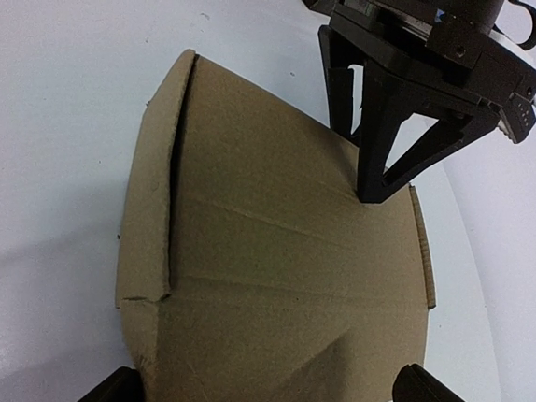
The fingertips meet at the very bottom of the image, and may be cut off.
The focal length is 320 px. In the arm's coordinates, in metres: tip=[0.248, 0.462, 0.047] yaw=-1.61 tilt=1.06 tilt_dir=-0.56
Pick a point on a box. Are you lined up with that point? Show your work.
Box: at (275, 294)
Going straight down, the gripper lands at: (264, 388)
Gap right in the image ≈ 0.004 m
Gap up in the image ≈ 0.032 m
Image right, in the arm's axes = (cos(yaw), sin(yaw)) = (cos(-1.61), sin(-1.61)) = (-0.039, -0.999)
Image up, in the arm's axes = (-sin(yaw), cos(yaw)) = (0.999, -0.039)
Move = gap right × image right + gap up × image up = 0.004 × (-0.039, -0.999) + 0.032 × (0.999, -0.039) = (0.032, -0.005) m
Goal = tip + move = (0.248, 0.462) + (0.032, -0.005) = (0.280, 0.457) m
Distance to move = √(0.032² + (-0.005)²) = 0.032 m
Lined up (within 0.02 m)? 0.032 ≥ 0.02, so no
